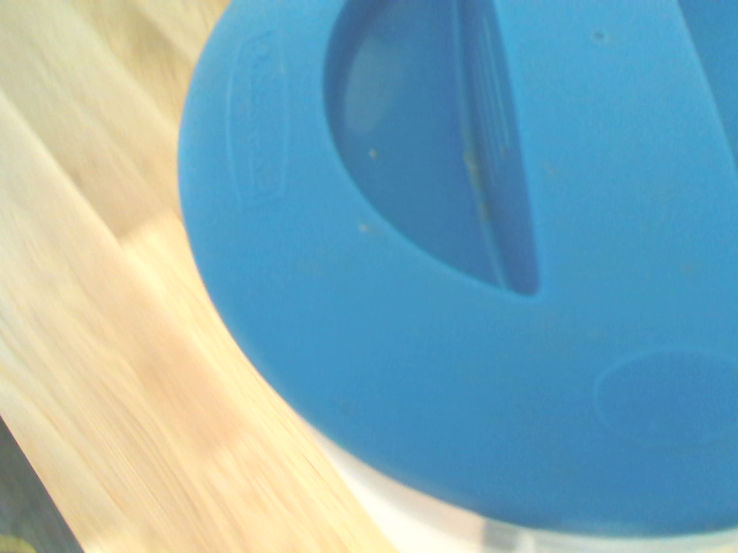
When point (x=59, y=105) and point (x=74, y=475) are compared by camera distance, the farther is point (x=59, y=105).
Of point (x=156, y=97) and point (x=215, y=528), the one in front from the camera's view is point (x=215, y=528).
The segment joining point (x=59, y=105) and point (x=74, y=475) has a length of 0.330 m.
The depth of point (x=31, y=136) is 0.633 m.
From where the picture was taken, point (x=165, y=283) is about 0.579 m away.
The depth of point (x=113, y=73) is 0.654 m.
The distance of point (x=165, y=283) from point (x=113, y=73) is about 0.219 m.
